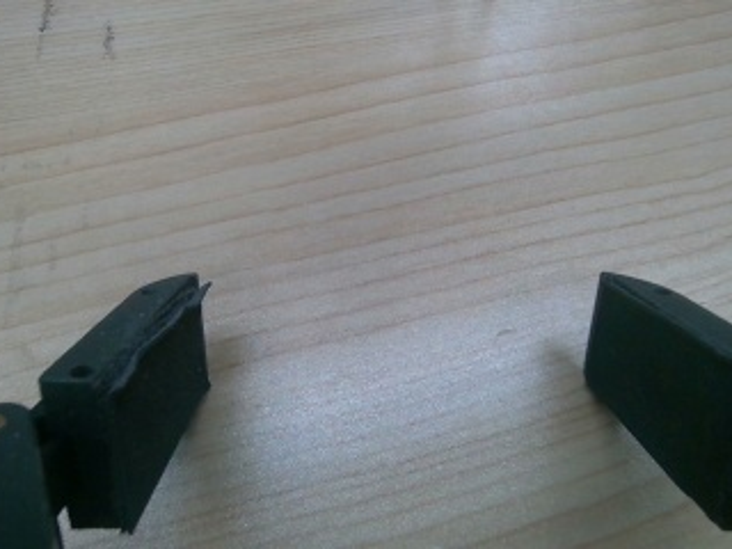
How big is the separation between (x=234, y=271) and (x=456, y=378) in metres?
0.057

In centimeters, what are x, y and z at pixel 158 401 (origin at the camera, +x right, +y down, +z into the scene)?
(-3.1, 1.9, 7.2)

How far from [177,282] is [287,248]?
0.131 ft

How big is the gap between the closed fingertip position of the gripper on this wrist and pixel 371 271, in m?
0.010

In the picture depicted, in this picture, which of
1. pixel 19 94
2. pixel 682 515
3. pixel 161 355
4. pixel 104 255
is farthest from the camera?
pixel 19 94

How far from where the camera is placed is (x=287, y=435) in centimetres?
10.1

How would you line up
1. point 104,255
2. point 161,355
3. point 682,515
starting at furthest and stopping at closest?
point 104,255 → point 682,515 → point 161,355

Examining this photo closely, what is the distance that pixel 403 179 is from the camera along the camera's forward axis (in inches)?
5.15

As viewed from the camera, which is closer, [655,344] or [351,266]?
[655,344]

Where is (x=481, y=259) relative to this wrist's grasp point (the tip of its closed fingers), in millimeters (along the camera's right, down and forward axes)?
(23, -11, 7)

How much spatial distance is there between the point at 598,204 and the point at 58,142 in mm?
146

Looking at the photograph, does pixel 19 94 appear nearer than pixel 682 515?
No

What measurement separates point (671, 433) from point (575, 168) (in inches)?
3.09

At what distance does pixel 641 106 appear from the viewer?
0.144m

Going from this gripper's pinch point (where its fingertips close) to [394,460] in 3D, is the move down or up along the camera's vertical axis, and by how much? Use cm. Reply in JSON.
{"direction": "down", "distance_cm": 3.0}

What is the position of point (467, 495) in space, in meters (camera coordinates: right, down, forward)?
(0.020, 0.043, 0.097)

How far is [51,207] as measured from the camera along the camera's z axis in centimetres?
12.5

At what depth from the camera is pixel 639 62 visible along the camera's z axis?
0.153 meters

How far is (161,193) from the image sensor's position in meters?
0.127

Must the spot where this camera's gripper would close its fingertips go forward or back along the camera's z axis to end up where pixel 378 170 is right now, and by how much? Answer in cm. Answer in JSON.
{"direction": "forward", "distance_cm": 1.8}

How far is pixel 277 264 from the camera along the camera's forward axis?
11.9 centimetres

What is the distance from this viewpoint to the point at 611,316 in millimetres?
87

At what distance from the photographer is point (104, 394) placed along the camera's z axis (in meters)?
0.059

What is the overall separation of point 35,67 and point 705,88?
0.661ft

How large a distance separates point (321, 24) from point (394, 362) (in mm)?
114

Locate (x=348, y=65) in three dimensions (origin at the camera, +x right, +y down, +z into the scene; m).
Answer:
(-0.005, -0.063, 0.150)

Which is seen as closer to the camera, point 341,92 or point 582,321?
point 582,321
